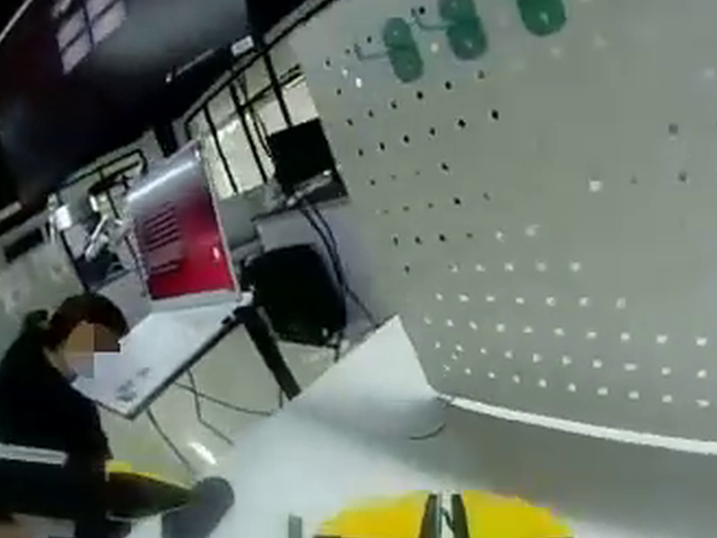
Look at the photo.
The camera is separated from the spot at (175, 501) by 20.7 centimeters.
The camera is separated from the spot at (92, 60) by 56.6 centimeters.
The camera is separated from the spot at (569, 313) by 28.6 centimeters.
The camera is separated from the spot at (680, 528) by 20.4 centimeters.
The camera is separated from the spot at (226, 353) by 314.5 centimeters.
